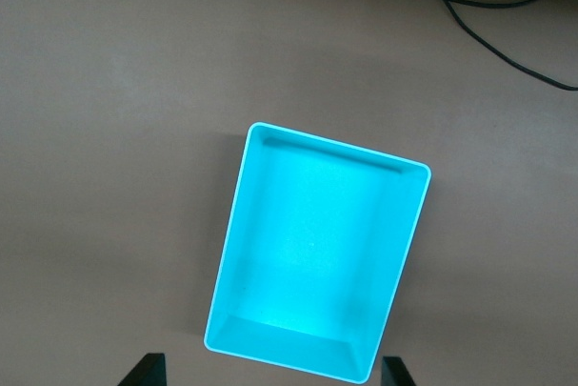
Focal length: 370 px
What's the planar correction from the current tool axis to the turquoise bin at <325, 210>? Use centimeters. The gripper should go 5 cm to the right and 4 cm up.
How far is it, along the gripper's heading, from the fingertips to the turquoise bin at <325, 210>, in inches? 17 in more.
